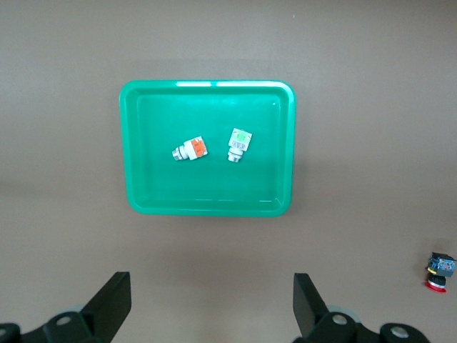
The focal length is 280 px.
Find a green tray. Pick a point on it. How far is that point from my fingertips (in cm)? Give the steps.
Where the fingertips would meet: pixel (213, 279), depth ≈ 16.4 cm
Green tray: pixel (164, 113), depth ≈ 55.3 cm
Forward = object depth - fingertip depth = 55.3 - 16.4 = 38.9 cm
Right of the fingertips ≈ -12.2 cm
Down from the fingertips ≈ -18.3 cm
Straight-line distance = √(forward² + right² + down²) = √(38.9² + (-12.2)² + (-18.3)²) = 44.7 cm
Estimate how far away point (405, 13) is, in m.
0.492
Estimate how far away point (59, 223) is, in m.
0.616
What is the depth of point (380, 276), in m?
0.605
